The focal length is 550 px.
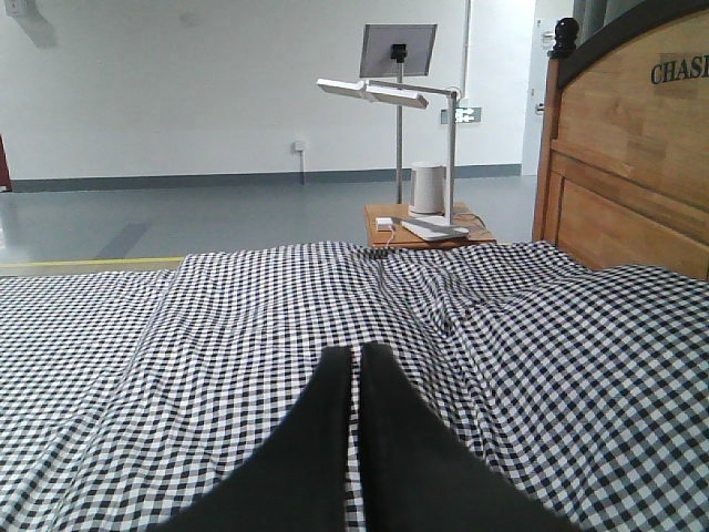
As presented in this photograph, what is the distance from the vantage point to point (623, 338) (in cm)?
75.7

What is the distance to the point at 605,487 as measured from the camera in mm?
615

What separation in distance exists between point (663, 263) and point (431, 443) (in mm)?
1098

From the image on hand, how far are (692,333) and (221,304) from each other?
0.851 m

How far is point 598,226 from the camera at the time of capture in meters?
1.266

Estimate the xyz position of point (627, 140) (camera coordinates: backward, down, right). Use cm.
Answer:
(-111.1, -21.8, 54.7)

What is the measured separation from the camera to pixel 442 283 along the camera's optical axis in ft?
4.108

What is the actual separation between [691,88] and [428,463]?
1043mm

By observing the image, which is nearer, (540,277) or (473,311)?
(473,311)

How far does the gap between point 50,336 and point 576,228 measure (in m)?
1.234

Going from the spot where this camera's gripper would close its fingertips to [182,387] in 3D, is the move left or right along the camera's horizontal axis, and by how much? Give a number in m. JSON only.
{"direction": "left", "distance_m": 0.266}

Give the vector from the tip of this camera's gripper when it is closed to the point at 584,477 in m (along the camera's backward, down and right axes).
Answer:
(-0.521, 0.234, 0.266)

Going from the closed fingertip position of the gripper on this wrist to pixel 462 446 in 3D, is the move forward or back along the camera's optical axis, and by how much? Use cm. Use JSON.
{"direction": "back", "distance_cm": 4.2}

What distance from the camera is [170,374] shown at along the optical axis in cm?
88.8

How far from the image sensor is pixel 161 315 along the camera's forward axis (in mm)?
1133

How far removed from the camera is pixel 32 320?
4.060 feet

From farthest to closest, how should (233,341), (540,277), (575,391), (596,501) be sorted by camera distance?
1. (540,277)
2. (233,341)
3. (575,391)
4. (596,501)

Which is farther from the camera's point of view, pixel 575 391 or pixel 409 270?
pixel 409 270

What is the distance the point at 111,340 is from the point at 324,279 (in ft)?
1.501

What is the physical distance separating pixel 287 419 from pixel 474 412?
0.784m

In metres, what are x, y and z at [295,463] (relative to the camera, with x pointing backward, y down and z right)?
(-0.072, 0.028, -0.008)

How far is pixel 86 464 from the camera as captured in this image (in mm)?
691

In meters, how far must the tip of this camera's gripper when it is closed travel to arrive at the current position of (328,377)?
0.022

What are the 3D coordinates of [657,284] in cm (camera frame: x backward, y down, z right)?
(-85.4, 5.5, 46.7)

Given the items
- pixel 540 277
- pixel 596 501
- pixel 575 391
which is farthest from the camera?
pixel 540 277

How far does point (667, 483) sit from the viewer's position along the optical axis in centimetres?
57.6

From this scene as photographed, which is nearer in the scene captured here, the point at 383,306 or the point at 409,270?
the point at 383,306
